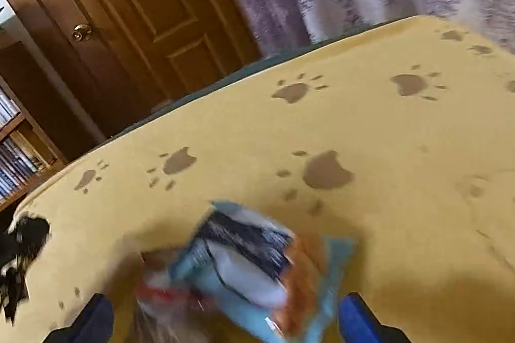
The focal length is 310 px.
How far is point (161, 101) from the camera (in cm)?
121.7
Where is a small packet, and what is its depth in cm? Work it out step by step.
Position in the image: (276, 280)
Edge pixels: (238, 325), (279, 223)
Span in pixels = sqrt((279 - 238)**2 + (325 - 223)**2) = 110 px
True span ~ 6.1 cm
Depth = focal length * true span / span in pixels = 310 * 6.1 / 110 = 17.2 cm
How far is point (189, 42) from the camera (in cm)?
105.2
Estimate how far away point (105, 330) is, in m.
0.105
